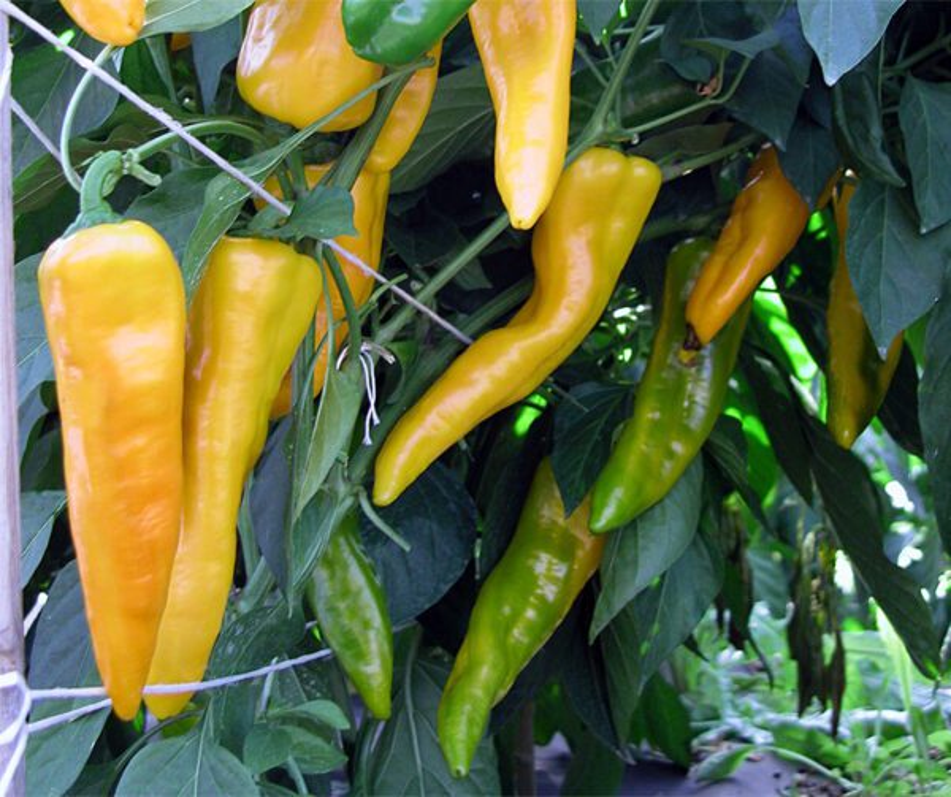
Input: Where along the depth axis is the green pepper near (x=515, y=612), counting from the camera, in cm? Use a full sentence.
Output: Seen from the camera, the green pepper near (x=515, y=612) lies at a depth of 95.3 centimeters.
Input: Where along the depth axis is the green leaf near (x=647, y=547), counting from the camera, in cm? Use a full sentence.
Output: Seen from the camera, the green leaf near (x=647, y=547) lies at a depth of 91.1 centimeters.
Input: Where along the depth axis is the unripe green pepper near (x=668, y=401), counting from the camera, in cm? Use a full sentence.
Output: Seen from the camera, the unripe green pepper near (x=668, y=401) lies at a depth of 92.6 centimeters.
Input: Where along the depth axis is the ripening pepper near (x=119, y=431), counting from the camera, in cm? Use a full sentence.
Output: Seen from the camera, the ripening pepper near (x=119, y=431) lies at a depth of 66.3 centimeters.
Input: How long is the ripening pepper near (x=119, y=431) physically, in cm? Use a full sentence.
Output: The actual length of the ripening pepper near (x=119, y=431) is close to 16.8 centimeters.
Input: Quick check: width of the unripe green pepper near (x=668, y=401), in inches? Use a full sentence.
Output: The physical width of the unripe green pepper near (x=668, y=401) comes out to 1.5 inches.
